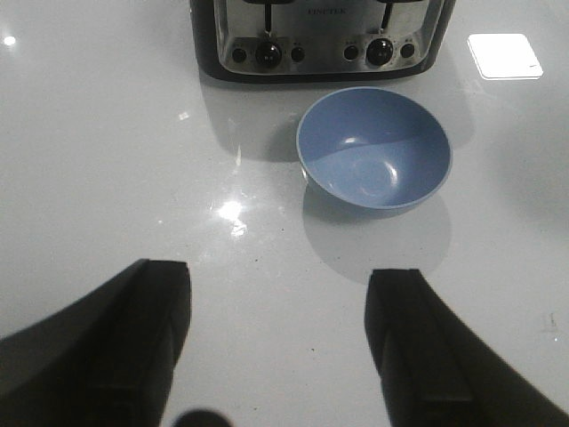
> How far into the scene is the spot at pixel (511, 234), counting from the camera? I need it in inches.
Approximately 15.7 inches.
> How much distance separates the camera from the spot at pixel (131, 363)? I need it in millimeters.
Looks like 81 millimeters.
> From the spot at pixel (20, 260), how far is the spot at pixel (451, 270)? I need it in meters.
Straight line: 0.367 meters.
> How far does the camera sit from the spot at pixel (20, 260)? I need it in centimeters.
Its depth is about 37.3 centimeters.
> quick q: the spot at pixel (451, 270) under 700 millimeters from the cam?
Yes.
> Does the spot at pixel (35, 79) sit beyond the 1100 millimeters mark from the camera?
No.
